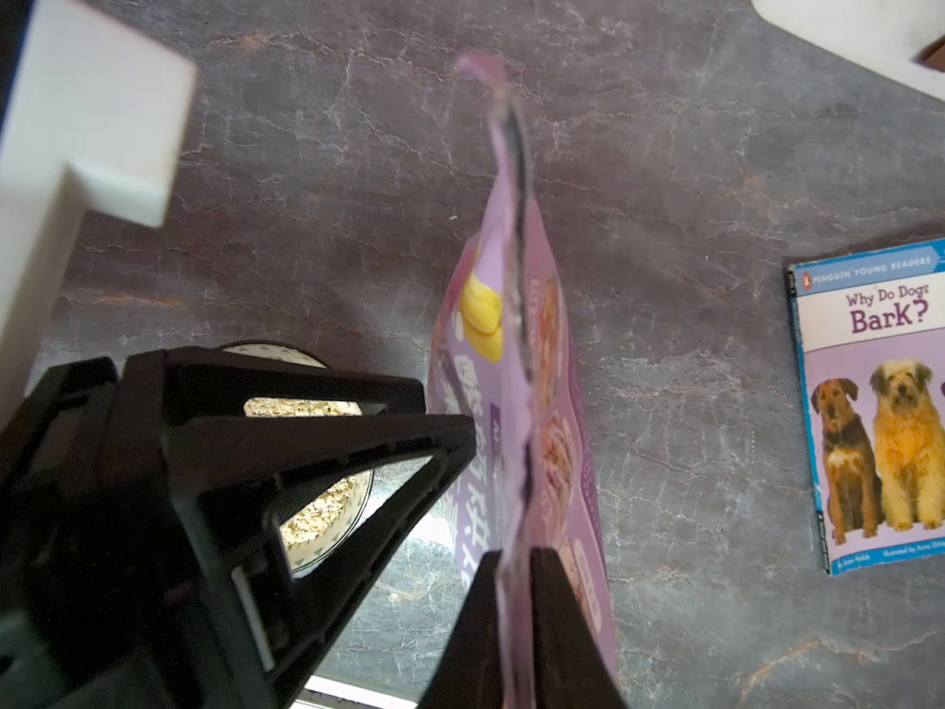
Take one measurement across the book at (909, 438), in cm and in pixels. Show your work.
Physical span ≈ 22.8 cm
Edges: (886, 248), (924, 556)
Span in pixels = √((924 − 886)² + (556 − 248)²) = 310 px
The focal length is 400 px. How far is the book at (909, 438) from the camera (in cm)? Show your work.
Distance from the camera = focal length × physical span ÷ span in pixels = 400 × 22.8 ÷ 310 = 29.4 cm
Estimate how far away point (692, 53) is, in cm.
30.0
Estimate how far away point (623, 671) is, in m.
0.297
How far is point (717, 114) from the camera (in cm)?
30.3
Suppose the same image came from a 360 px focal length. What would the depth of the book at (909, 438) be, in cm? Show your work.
Distance from the camera = focal length × physical span ÷ span in pixels = 360 × 22.8 ÷ 310 = 26.5 cm
